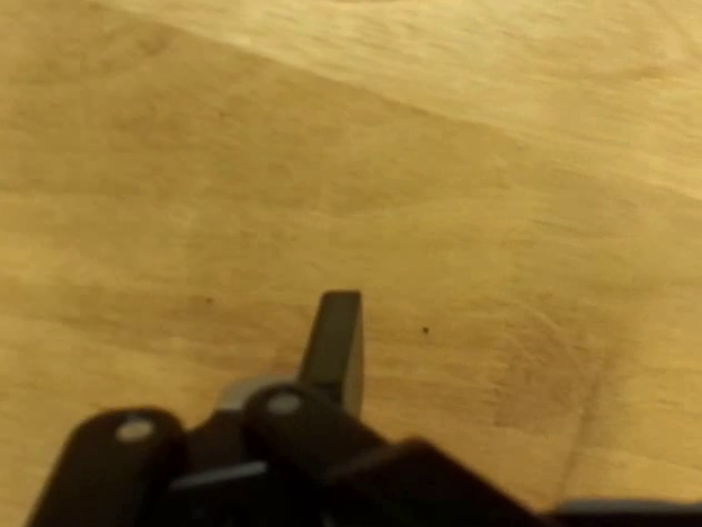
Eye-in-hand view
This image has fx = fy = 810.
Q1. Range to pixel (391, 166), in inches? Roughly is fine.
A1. 9 inches

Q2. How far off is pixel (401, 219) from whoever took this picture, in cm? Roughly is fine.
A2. 22 centimetres

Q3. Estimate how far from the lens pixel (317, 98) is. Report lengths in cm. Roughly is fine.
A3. 21 centimetres

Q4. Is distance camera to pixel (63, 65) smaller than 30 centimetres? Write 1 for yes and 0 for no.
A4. 1

